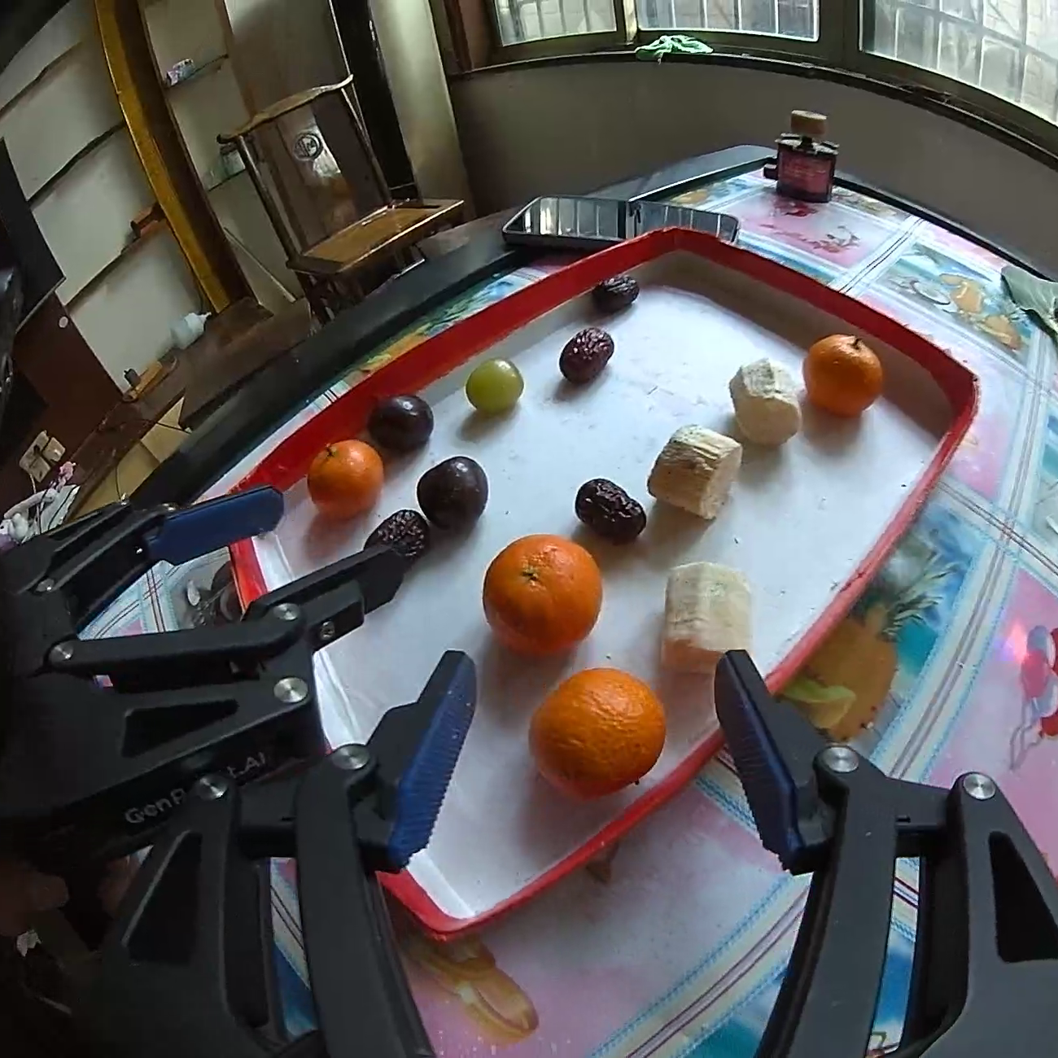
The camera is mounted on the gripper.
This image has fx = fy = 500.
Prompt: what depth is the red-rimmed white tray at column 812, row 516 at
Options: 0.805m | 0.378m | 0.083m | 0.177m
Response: 0.177m

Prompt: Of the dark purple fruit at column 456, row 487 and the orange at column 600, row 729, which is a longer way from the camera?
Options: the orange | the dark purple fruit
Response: the dark purple fruit

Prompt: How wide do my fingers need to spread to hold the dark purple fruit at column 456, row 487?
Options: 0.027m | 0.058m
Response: 0.027m

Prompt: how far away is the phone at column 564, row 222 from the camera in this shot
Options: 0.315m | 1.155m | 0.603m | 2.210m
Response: 0.315m

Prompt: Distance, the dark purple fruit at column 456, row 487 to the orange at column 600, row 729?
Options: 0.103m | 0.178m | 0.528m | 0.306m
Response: 0.103m

